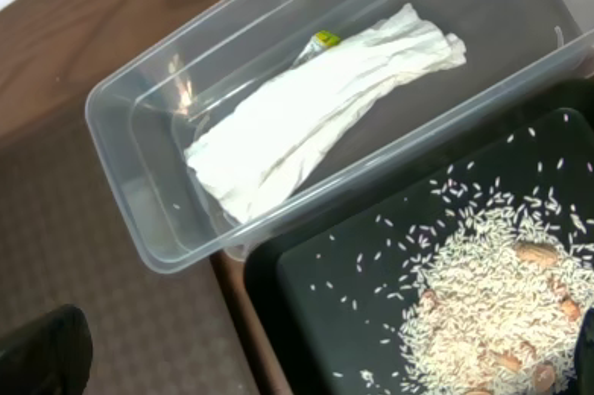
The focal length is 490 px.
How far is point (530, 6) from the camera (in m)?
0.34
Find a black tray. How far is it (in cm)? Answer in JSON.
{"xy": [322, 338], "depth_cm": 36.5}
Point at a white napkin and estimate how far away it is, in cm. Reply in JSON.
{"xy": [255, 157], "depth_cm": 35.0}
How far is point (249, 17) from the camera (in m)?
0.32
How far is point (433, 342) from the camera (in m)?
0.34
